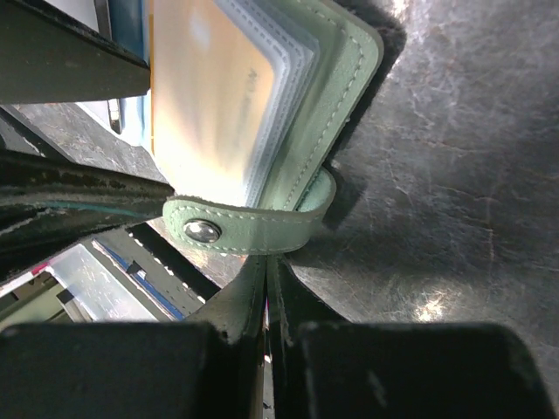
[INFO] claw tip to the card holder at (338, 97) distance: 0.079 metres
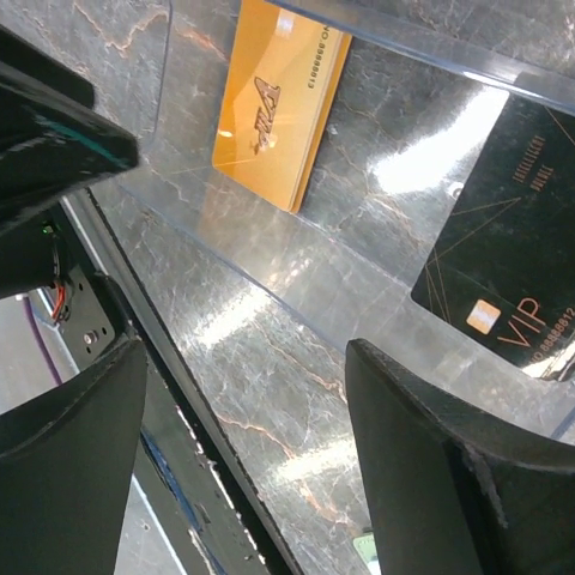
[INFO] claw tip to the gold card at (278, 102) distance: 0.133 metres
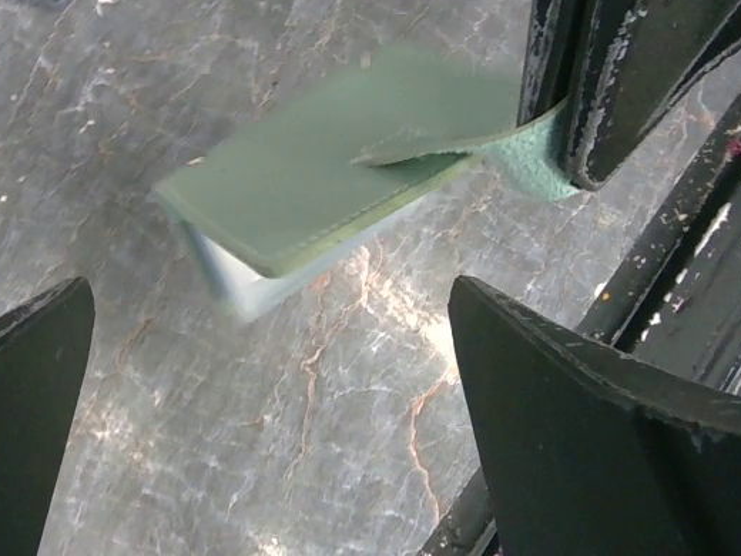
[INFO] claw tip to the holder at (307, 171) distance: 0.035 metres
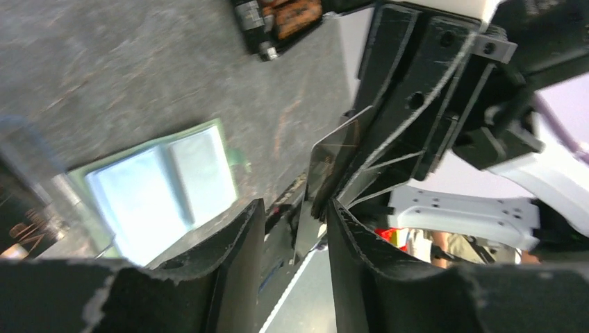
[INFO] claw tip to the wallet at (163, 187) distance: 0.189 metres
